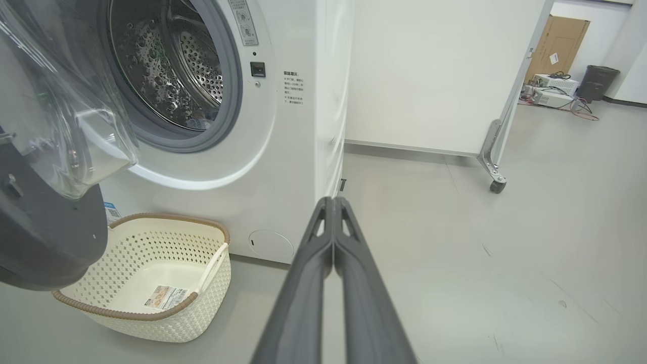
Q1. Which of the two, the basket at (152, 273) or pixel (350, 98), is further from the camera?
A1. Pixel (350, 98).

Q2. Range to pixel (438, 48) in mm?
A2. 876mm.

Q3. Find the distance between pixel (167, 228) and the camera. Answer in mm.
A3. 608mm.

